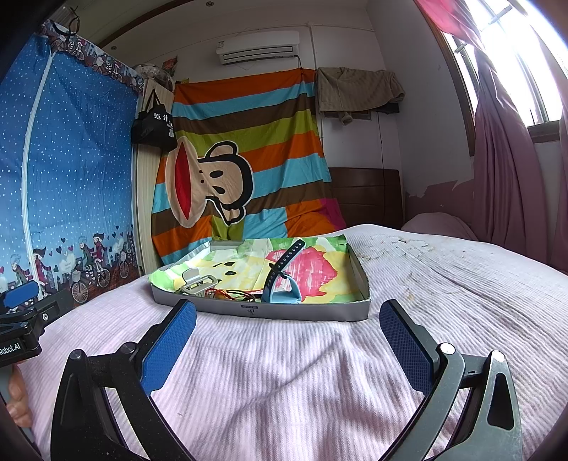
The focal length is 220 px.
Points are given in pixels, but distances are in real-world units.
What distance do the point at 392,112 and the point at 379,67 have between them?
0.552m

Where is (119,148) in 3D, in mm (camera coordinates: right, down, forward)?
(-910, -500, 858)

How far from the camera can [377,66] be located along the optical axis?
1.476m

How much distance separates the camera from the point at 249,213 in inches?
56.55

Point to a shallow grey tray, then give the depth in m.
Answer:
(270, 311), 0.274 m

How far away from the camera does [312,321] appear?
26.4 cm

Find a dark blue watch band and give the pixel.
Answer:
(282, 268)

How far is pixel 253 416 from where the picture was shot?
137 millimetres

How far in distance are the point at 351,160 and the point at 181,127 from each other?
139.8 cm

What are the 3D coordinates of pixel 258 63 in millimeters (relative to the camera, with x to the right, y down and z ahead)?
(-259, -1688, 1581)

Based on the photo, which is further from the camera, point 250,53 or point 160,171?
point 250,53

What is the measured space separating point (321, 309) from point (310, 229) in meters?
1.061

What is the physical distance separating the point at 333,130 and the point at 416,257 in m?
1.589

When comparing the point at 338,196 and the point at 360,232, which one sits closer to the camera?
the point at 360,232

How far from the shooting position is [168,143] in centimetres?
122.6

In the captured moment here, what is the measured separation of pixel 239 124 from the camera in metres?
1.542

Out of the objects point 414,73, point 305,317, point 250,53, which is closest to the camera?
point 305,317

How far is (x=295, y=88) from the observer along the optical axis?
1.569 m

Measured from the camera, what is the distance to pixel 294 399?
147 millimetres
